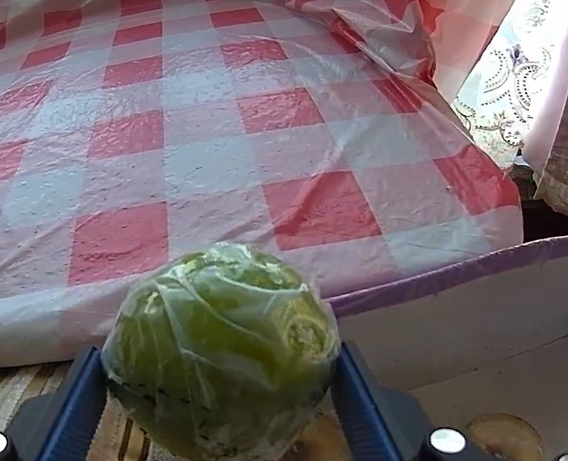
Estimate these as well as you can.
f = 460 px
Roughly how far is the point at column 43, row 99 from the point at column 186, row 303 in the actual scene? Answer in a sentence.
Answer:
As the crow flies, the point at column 43, row 99 to the point at column 186, row 303 is 365 millimetres.
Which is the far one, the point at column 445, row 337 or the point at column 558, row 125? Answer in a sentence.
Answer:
In this photo, of the point at column 445, row 337 and the point at column 558, row 125, the more distant one is the point at column 558, row 125.
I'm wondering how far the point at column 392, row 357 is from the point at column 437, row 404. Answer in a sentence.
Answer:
The Euclidean distance from the point at column 437, row 404 to the point at column 392, row 357 measures 63 millimetres.
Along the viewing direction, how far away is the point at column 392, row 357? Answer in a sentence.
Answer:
The point at column 392, row 357 is at a depth of 258 millimetres.
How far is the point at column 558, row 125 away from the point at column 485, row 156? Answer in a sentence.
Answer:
From the point at column 558, row 125 to the point at column 485, row 156 it is 898 millimetres.
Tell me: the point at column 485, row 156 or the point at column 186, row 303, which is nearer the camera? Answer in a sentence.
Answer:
Between the point at column 485, row 156 and the point at column 186, row 303, the one that comes first in depth is the point at column 186, row 303.
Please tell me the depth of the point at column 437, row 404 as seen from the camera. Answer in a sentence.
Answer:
The point at column 437, row 404 has a depth from the camera of 282 millimetres.
